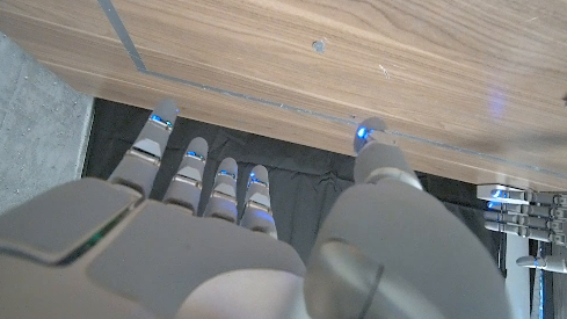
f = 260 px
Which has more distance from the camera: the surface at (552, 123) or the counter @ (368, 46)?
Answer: the surface at (552, 123)
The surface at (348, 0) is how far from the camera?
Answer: Roughly 9.7 inches.
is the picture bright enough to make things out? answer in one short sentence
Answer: yes, it's bright enough to see the robot hand and the wooden surface clearly.
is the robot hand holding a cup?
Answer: no, it's not holding one
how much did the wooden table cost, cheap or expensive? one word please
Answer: unknown
